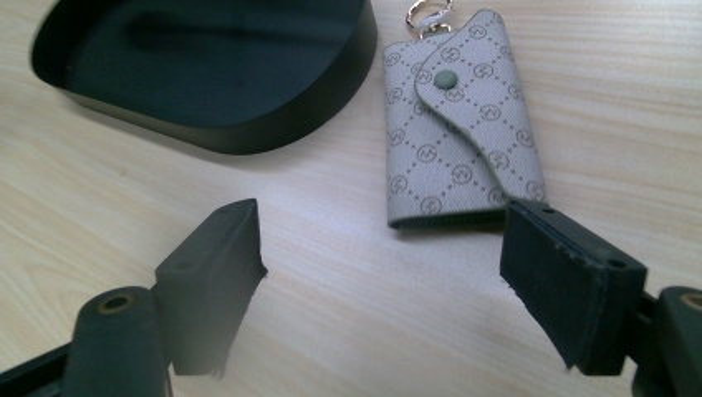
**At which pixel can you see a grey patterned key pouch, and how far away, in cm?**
x=459, y=124, 15.1 cm

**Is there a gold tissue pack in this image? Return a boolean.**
False

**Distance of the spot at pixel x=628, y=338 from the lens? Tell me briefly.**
About 6.6 cm.

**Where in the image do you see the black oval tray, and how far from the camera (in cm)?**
x=249, y=138, 19.8 cm

